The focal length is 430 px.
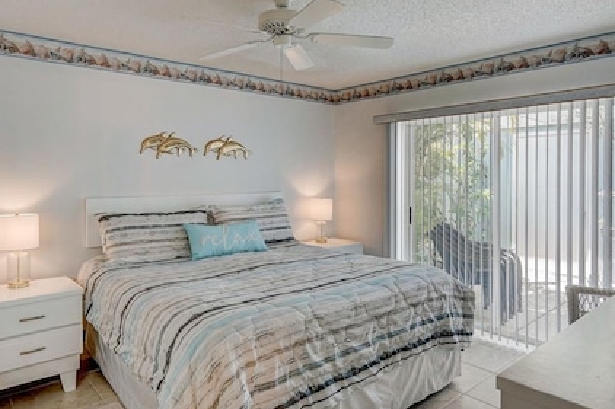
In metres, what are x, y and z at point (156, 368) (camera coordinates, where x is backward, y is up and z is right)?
(-2.03, -0.78, -0.72)

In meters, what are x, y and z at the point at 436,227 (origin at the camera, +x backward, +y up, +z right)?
(-4.29, -0.21, 1.23)

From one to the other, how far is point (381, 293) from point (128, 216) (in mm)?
1994

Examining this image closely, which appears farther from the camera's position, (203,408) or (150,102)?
(150,102)

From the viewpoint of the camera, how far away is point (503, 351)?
145 inches

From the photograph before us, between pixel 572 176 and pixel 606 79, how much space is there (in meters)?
0.74

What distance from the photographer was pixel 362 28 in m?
2.89

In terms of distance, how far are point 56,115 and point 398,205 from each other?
329cm

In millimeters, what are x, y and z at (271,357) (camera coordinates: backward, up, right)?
(-1951, -677, -167)

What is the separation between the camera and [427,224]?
438 centimetres

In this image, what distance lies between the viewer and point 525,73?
3.63 metres

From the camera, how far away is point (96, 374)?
3089 mm

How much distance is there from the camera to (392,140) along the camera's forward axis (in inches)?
178

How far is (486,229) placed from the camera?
3.93 m

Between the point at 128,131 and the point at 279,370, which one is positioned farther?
the point at 128,131

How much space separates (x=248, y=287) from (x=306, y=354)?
0.58 m

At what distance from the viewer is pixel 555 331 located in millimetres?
3560

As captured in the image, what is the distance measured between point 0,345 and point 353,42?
274 cm

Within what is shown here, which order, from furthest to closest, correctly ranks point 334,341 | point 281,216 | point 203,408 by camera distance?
point 281,216
point 334,341
point 203,408

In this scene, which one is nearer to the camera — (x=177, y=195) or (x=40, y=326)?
(x=40, y=326)

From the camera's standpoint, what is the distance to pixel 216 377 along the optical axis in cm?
178

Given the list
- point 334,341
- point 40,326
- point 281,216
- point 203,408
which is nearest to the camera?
point 203,408

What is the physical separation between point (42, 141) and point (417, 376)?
3.04 meters
